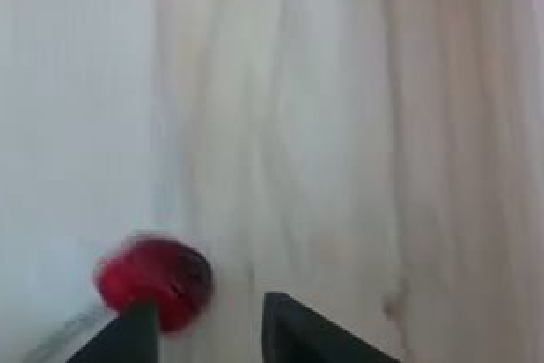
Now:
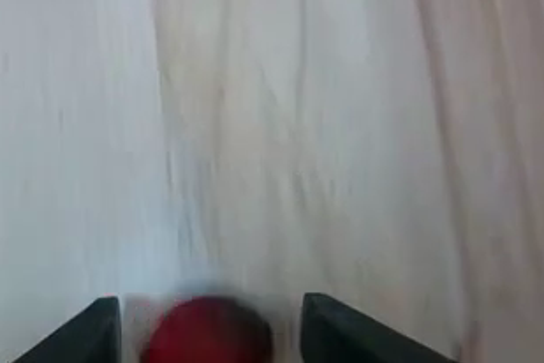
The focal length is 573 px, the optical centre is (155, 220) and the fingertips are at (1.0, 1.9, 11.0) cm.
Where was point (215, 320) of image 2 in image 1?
[171, 257]
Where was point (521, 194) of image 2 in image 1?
[453, 183]
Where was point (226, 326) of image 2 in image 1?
[180, 263]
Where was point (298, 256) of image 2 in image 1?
[262, 215]
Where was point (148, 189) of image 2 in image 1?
[135, 148]
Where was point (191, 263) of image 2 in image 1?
[166, 213]
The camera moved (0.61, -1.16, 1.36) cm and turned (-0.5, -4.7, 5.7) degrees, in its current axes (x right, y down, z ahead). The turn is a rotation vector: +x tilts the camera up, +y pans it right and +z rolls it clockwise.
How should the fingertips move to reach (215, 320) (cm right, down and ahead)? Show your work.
Same point in image 1: (171, 257)
Lens distortion: small
Without the rotation = (171, 257) rotated by (0.5, 4.7, -5.7) degrees = (222, 248)
Shift in y = 248 - 320 = -72 px
Pixels from centre = 248 - 220 = 28 px
Depth = (focal length * move down - pixels from centre * move ahead) / shift = (573 * (-1.16) - 28 * 1.36) / (-72) = (-664.68 - 38.08) / (-72) = -702.76 / (-72) = 9.8 cm
Right of the camera = (x - centre x) * depth / focal length = (215 - 155) * 9.8 / 573 = 1.0 cm
Down from the camera = (y - centre y) * depth / focal length = (320 - 220) * 9.8 / 573 = 1.7 cm
Offset = (right, down, depth) - fingertips = (1.0, 1.7, 9.8) - (1.0, 1.9, 11.0) = (0.0, -0.2, -1.2) cm
Between the fingers? yes
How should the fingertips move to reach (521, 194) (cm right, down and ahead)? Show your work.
Same point in image 1: (453, 183)
Lens distortion: small
Without the rotation = (453, 183) rotated by (0.5, 4.7, -5.7) degrees = (510, 143)
Shift in y = 143 - 194 = -51 px
Pixels from centre = 143 - 220 = -77 px
Depth = (focal length * move down - pixels from centre * move ahead) / shift = (573 * (-1.16) - (-77) * 1.36) / (-51) = (-664.68 - (-104.72)) / (-51) = -559.96 / (-51) = 11.0 cm
Right of the camera = (x - centre x) * depth / focal length = (521 - 155) * 11.0 / 573 = 7.0 cm
Down from the camera = (y - centre y) * depth / focal length = (194 - 220) * 11.0 / 573 = -0.5 cm
Offset = (right, down, depth) - fingertips = (7.0, -0.5, 11.0) - (1.0, 1.9, 11.0) = (6.0, -2.4, 0.0) cm
Between the fingers? no
